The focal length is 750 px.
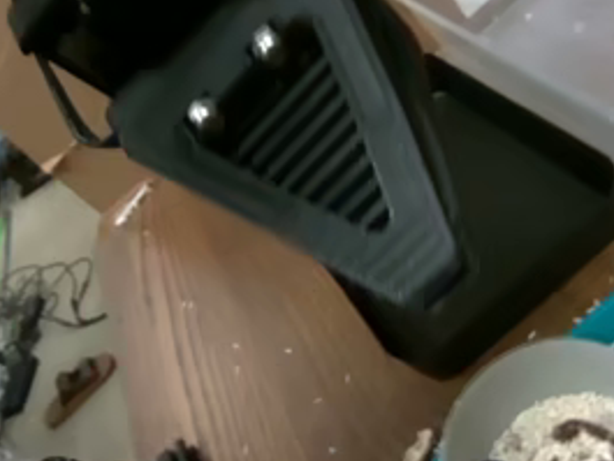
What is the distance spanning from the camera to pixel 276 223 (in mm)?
158

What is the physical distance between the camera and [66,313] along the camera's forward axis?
91.42 inches

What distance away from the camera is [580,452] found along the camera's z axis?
0.394 m

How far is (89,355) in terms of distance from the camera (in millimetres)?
2102

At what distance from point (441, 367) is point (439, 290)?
1.182 feet

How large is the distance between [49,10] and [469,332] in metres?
0.374

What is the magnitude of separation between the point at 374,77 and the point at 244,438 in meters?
0.473

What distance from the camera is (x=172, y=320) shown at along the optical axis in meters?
0.728

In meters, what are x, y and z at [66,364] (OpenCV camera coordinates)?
(-0.697, 0.388, 2.139)

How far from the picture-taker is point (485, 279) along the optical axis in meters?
0.523

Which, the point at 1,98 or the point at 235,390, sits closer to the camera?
the point at 235,390

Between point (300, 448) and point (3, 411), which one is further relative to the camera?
point (3, 411)

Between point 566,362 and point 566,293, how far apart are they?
8.0cm

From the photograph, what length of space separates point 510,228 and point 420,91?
1.334ft

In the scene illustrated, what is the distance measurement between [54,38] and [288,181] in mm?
63

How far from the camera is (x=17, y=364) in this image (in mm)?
2248

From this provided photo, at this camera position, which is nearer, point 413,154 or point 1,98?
point 413,154

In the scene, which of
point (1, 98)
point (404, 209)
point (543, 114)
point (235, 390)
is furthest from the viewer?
point (1, 98)

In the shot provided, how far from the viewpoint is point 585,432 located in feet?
1.313

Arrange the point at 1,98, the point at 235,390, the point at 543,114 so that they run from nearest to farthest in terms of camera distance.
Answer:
the point at 543,114, the point at 235,390, the point at 1,98

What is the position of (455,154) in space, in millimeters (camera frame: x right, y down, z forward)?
(120, -63, 624)

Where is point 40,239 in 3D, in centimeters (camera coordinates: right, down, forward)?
(-99.5, 3.4, 275.5)

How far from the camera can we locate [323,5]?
0.513 feet
